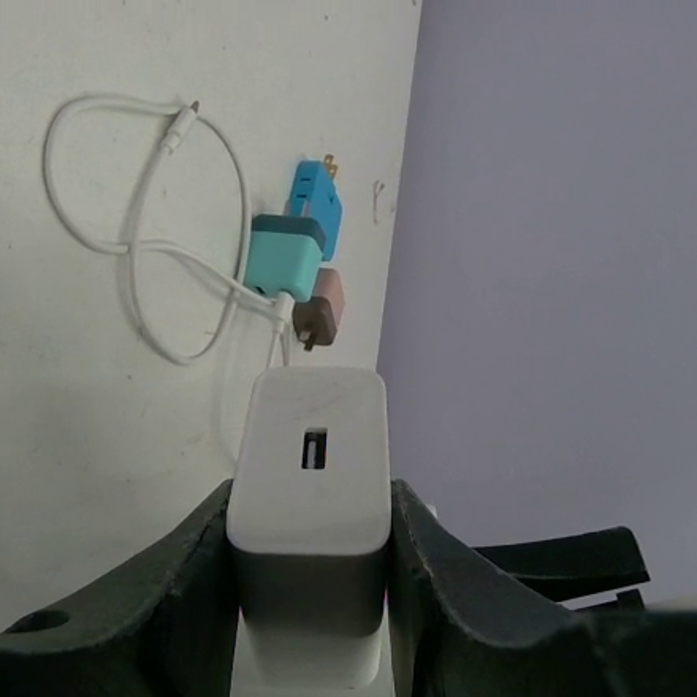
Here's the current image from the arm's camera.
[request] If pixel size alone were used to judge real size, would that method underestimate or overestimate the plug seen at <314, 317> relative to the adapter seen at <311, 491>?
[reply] underestimate
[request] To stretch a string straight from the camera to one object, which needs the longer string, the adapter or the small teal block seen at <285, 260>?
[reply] the small teal block
